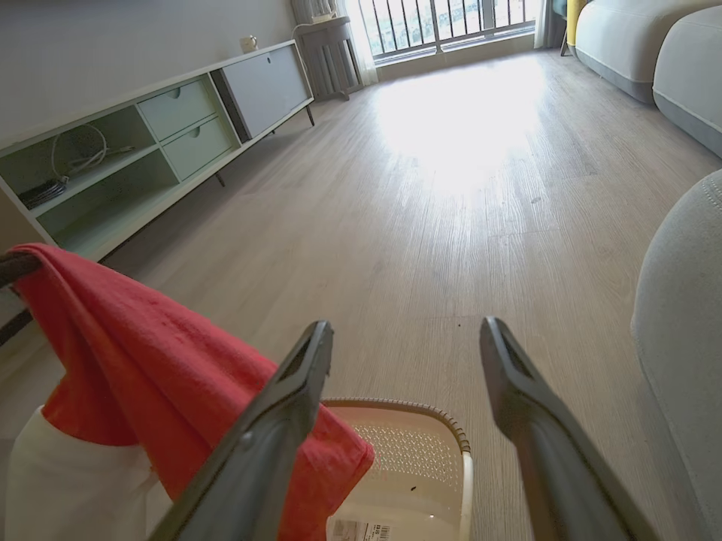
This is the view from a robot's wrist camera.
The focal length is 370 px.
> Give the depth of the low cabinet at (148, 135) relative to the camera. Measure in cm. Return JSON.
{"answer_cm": 132.9}
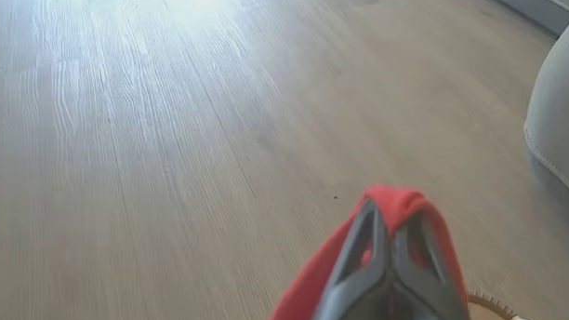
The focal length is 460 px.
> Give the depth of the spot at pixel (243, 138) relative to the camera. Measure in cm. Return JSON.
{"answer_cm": 87.4}
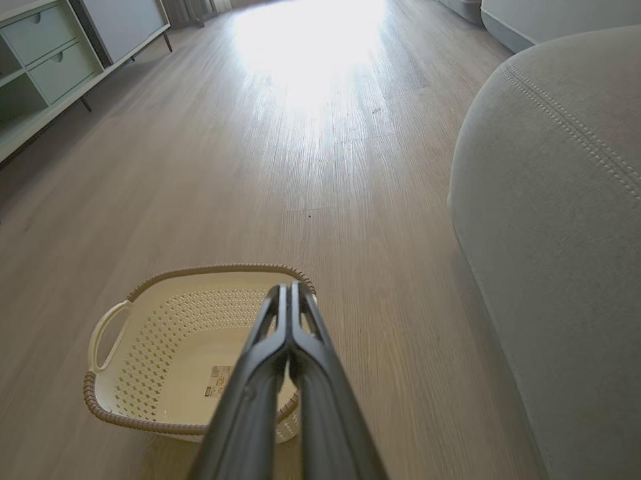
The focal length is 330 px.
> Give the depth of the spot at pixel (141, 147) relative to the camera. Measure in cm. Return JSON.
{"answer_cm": 119.2}
